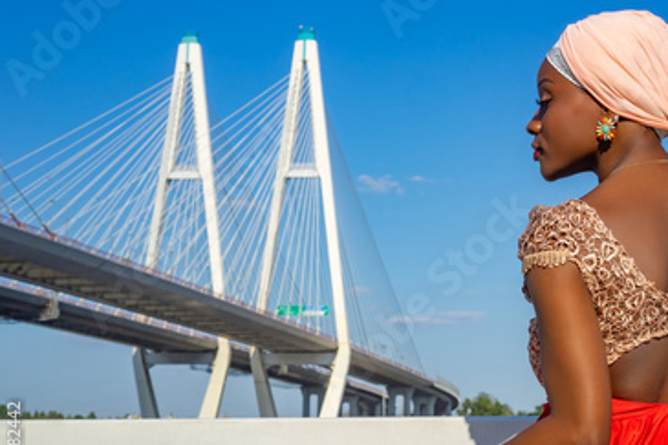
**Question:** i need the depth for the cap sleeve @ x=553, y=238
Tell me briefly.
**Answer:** From where the picture was taken, the cap sleeve @ x=553, y=238 is about 2.3 m away.

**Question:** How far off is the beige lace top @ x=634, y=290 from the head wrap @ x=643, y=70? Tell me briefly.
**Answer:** The head wrap @ x=643, y=70 and the beige lace top @ x=634, y=290 sit about 0.4 m from each other.

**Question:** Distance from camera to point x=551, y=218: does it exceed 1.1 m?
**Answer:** Yes.

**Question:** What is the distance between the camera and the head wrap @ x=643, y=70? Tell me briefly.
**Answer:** From the lens, the head wrap @ x=643, y=70 is about 2.4 m away.

